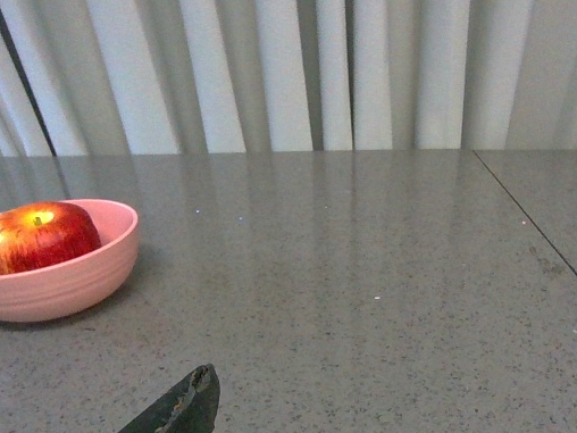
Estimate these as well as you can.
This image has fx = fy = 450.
If I'm looking through this camera, how far away is the apple @ <36, 235>? Tell me briefly.

About 308 mm.

Measure the sideways offset of the bowl @ <51, 292> from the jaws. Tell me briefly.

It's 201 mm to the left.

Q: lateral offset of the apple @ <36, 235> from the end effector's fingertips. Tell me briefly.

225 mm to the left.

From the camera, how far is the bowl @ <51, 292>? Tell me briefly.

Around 288 mm.

